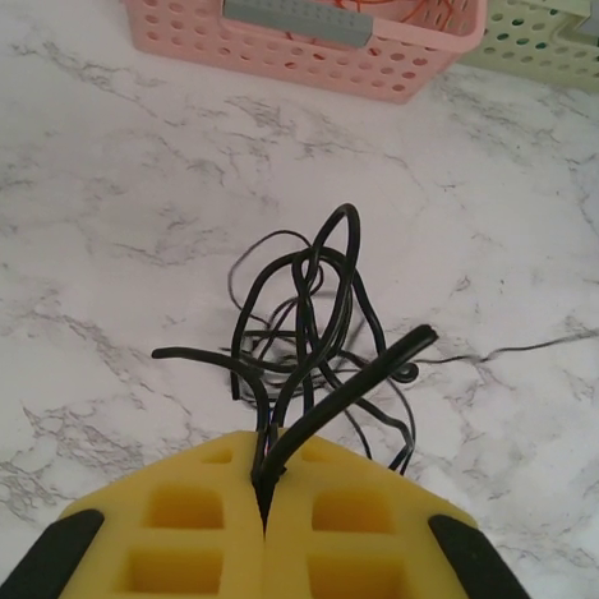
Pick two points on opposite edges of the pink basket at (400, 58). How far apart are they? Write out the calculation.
Physical size ≈ 19.9 cm
Edges: (146, 51), (466, 51)
Size in pixels = 466 - 146 = 320 px
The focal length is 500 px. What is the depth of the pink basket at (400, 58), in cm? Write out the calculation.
Depth = focal length * physical size / size in pixels = 500 * 19.9 / 320 = 31.1 cm
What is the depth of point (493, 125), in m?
0.366
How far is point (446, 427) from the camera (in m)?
0.323
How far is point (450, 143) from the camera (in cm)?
35.7
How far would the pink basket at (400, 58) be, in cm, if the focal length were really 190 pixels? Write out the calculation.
Depth = focal length * physical size / size in pixels = 190 * 19.9 / 320 = 11.8 cm
